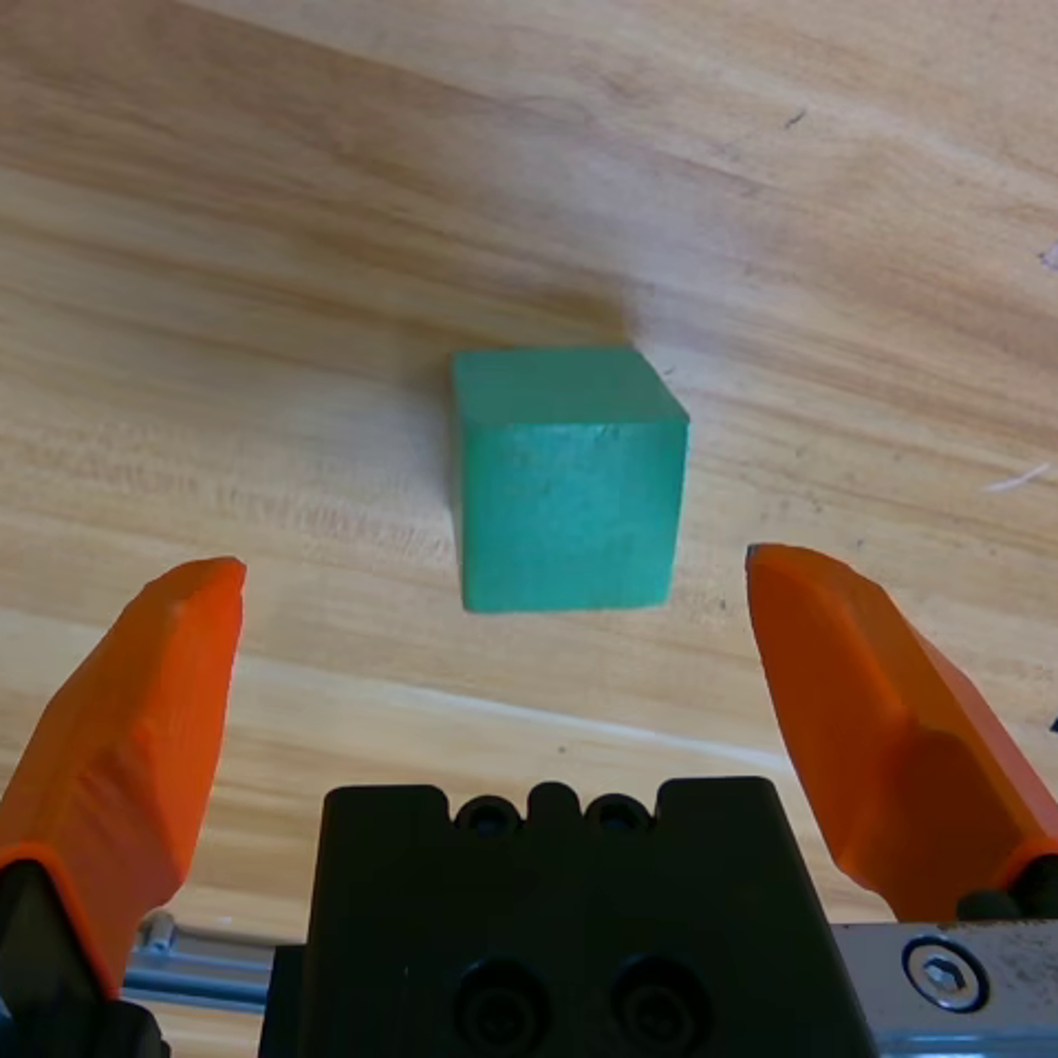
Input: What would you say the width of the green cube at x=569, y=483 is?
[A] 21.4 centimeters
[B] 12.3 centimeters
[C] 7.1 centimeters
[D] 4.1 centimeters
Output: [D] 4.1 centimeters
